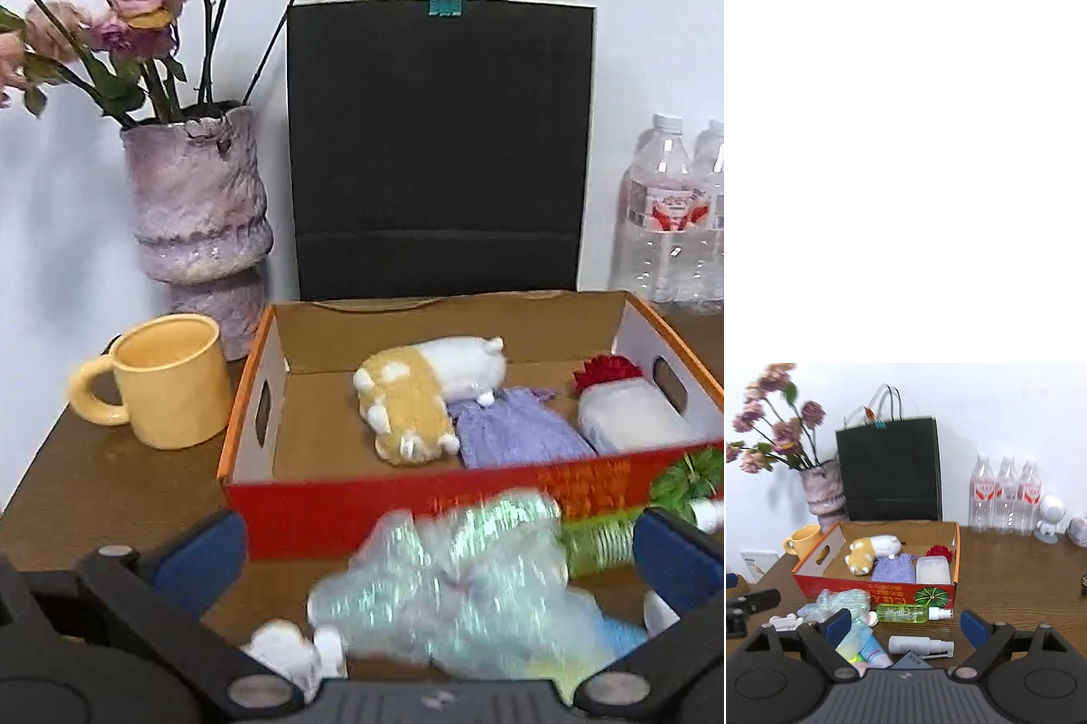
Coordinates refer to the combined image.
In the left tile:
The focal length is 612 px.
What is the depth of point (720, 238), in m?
0.61
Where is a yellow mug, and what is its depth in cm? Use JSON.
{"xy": [169, 380], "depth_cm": 42.2}
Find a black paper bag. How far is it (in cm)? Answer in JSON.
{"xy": [440, 148], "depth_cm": 48.0}
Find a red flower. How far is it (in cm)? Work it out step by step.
Position in the image: (606, 371)
Edges: (573, 379), (633, 363)
Span in pixels = sqrt((633 - 573)**2 + (379 - 363)**2) = 62 px
True span ~ 5.3 cm
Depth = focal length * true span / span in pixels = 612 * 5.3 / 62 = 52.3 cm
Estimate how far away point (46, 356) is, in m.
0.66
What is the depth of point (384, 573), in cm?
29.2
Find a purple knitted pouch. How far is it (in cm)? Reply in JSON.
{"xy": [511, 428], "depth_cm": 45.0}
